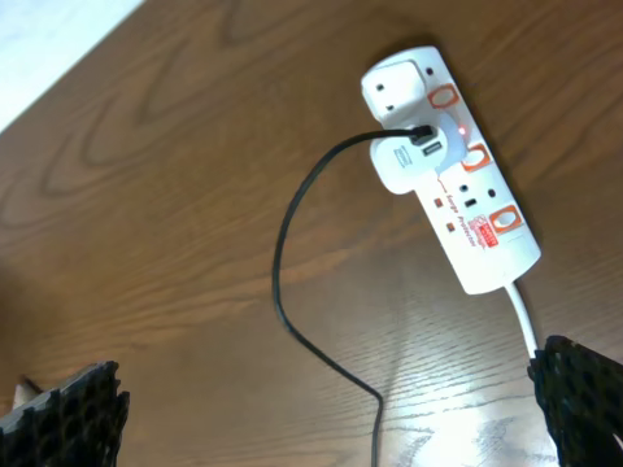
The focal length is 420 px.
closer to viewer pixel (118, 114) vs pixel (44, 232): pixel (118, 114)
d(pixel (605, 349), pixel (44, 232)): 64.8 cm
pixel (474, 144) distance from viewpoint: 33.3 cm
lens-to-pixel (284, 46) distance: 40.2 cm
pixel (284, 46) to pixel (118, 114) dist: 22.3 cm
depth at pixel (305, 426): 45.1 cm
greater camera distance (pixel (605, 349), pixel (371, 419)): pixel (371, 419)
